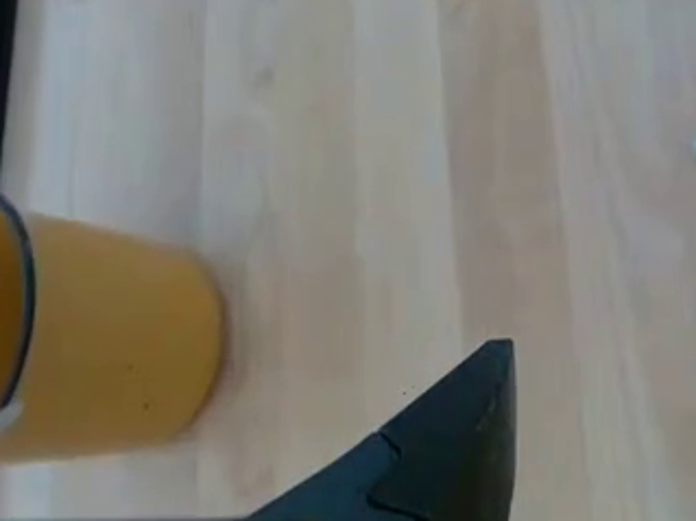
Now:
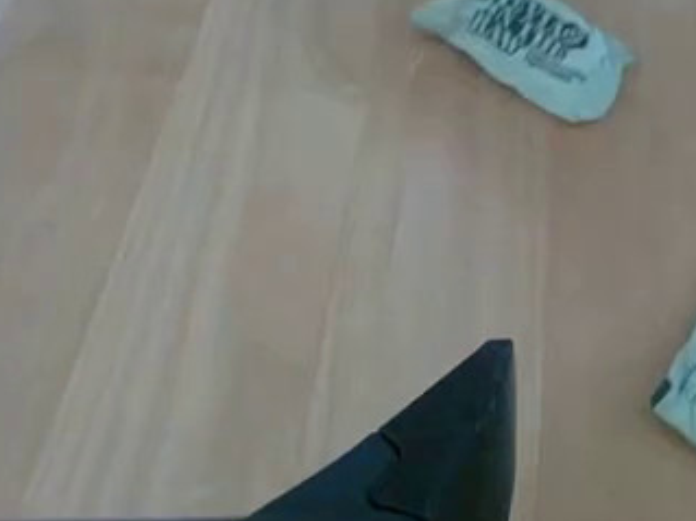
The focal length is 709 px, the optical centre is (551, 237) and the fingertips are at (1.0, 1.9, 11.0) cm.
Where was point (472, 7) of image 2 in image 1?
out of view
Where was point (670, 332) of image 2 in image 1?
out of view
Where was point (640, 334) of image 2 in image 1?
out of view
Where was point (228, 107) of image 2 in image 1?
[598, 252]
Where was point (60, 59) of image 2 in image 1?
[494, 244]
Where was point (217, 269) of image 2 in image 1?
[633, 360]
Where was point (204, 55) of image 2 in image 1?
[571, 216]
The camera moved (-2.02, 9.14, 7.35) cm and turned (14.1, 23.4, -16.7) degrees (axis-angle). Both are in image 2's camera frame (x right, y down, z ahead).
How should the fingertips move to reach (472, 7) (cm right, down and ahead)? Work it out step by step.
Same point in image 1: out of view, so can't triangulate
Depth ≈ 18.9 cm
Right of the camera = (x − centre x) × depth ÷ focal length = (472 − 551) × 18.9 ÷ 709 = -2.1 cm
Down from the camera = (y − centre y) × depth ÷ focal length = (7 − 237) × 18.9 ÷ 709 = -6.1 cm
From the fingertips = (right, down, depth) − fingertips = (-2.1, -6.1, 18.9) − (1.0, 1.9, 11.0) = (-3.1, -8.0, 7.9) cm
Would the fingertips close on that exact spot? no
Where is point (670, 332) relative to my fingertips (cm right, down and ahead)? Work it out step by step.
Same point in image 1: out of view, so can't triangulate
Depth ≈ 15.9 cm
Right of the camera = (x − centre x) × depth ÷ focal length = (670 − 551) × 15.9 ÷ 709 = 2.7 cm
Down from the camera = (y − centre y) × depth ÷ focal length = (332 − 237) × 15.9 ÷ 709 = 2.1 cm
From the fingertips = (right, down, depth) − fingertips = (2.7, 2.1, 15.9) − (1.0, 1.9, 11.0) = (1.7, 0.2, 4.9) cm
Would the fingertips close on that exact spot? no
